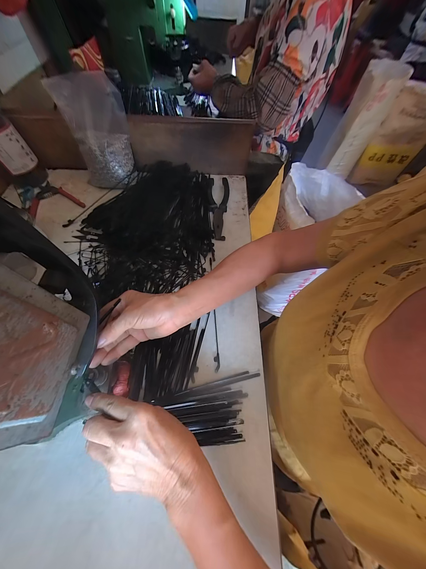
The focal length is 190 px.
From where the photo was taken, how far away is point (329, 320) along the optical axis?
0.692ft

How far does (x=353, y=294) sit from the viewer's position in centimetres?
19.4

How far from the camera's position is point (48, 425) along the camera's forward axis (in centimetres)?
13.7

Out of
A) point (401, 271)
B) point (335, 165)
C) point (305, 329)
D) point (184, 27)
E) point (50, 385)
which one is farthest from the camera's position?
point (335, 165)

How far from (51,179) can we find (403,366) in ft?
2.410

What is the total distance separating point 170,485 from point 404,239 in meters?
0.296

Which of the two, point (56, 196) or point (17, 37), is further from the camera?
point (17, 37)

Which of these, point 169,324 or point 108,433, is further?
point 169,324

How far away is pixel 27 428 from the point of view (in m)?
0.121

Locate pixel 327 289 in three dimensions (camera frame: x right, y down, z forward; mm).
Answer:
(128, 6, 218)

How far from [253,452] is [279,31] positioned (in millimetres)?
878

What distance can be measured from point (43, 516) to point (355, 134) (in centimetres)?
197.1

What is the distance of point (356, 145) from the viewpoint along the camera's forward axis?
133.4 centimetres

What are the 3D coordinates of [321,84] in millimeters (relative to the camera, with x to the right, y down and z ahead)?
(328, -602, 582)

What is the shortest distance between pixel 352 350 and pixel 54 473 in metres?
0.373

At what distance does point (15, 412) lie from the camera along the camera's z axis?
109 millimetres

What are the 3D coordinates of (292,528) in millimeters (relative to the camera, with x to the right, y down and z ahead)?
(148, 456, 362)

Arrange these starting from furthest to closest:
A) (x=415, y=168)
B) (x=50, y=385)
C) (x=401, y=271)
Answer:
(x=415, y=168)
(x=401, y=271)
(x=50, y=385)

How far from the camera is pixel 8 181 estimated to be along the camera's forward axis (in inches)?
19.12

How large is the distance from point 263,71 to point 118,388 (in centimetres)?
81.9

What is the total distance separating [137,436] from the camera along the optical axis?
0.557 ft

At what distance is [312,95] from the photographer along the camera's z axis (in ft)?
1.970

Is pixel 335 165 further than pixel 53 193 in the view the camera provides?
Yes
